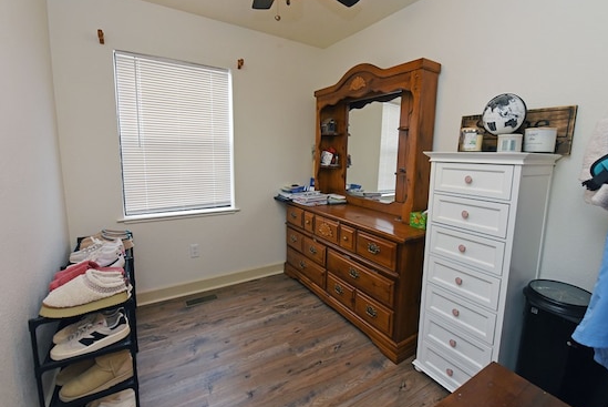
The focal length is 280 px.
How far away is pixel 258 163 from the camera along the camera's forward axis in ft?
10.2

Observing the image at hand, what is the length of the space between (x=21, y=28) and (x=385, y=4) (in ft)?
7.83

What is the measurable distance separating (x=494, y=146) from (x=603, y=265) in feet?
4.11

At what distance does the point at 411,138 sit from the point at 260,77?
1.75 metres

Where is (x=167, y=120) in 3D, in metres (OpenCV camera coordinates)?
(-1.24, -0.77, 2.65)

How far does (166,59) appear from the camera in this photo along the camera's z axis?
256 cm

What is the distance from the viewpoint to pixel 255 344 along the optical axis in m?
2.15

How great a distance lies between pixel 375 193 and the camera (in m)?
2.66

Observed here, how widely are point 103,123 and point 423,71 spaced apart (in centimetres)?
256

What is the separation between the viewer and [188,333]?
2293mm

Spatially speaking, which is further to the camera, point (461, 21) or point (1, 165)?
point (461, 21)

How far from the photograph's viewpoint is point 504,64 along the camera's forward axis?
1.71 meters

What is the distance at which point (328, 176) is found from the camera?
10.8 feet

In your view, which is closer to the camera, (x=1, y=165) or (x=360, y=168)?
(x=1, y=165)

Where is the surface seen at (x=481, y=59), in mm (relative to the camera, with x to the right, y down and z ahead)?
(1205, -978, 1825)

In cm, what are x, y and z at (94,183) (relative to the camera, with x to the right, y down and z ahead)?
(-172, -17, 244)

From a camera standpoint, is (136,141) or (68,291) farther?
(136,141)

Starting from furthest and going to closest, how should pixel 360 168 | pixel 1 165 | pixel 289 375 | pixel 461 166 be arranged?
1. pixel 360 168
2. pixel 289 375
3. pixel 461 166
4. pixel 1 165

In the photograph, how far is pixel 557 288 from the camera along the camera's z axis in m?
1.42

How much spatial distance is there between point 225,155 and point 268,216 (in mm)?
818

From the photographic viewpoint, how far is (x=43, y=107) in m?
1.92

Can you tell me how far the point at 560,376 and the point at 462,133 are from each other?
138 centimetres

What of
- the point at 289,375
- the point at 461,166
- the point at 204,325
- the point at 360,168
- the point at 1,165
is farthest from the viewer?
the point at 360,168
